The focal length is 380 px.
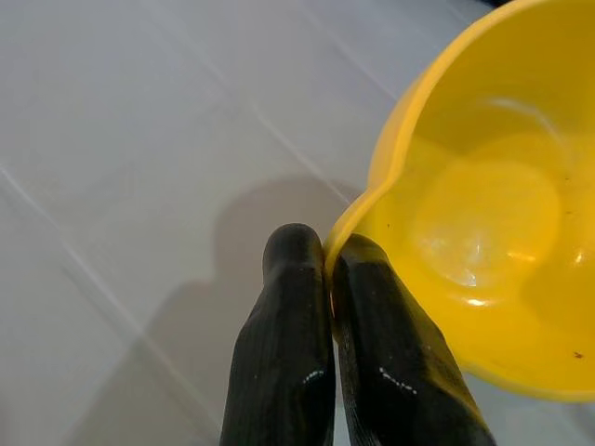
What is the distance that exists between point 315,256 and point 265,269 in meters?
0.012

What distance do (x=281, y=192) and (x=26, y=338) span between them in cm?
10.5

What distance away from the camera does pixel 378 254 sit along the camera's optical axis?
8.3 centimetres

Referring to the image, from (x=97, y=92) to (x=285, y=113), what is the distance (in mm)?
88

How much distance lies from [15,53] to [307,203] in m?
0.135

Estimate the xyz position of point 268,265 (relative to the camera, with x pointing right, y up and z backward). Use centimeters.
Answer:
(-0.8, -1.0, -8.5)

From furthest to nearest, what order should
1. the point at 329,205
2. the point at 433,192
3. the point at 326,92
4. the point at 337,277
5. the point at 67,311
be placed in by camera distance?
the point at 326,92 > the point at 329,205 > the point at 433,192 > the point at 67,311 > the point at 337,277

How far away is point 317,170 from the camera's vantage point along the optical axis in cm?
18.7

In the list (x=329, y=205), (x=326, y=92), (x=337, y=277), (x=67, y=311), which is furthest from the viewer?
(x=326, y=92)

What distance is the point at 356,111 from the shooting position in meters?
0.224

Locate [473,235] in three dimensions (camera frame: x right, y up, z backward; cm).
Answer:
(6.7, -0.5, -14.6)

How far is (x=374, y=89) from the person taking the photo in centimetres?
24.5

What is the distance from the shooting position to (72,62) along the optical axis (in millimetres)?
163

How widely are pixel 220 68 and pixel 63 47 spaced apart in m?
0.070

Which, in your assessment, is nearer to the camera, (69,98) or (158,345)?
(158,345)

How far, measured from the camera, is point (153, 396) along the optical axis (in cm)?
11.2

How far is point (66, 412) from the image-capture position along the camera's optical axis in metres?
0.102

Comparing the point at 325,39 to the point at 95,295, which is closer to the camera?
the point at 95,295

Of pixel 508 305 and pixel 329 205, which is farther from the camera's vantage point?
pixel 329 205

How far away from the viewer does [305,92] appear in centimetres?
21.5

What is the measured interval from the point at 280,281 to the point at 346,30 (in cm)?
25.1

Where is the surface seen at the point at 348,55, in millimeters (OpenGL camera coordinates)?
(31, 112, -254)

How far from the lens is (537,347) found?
134mm
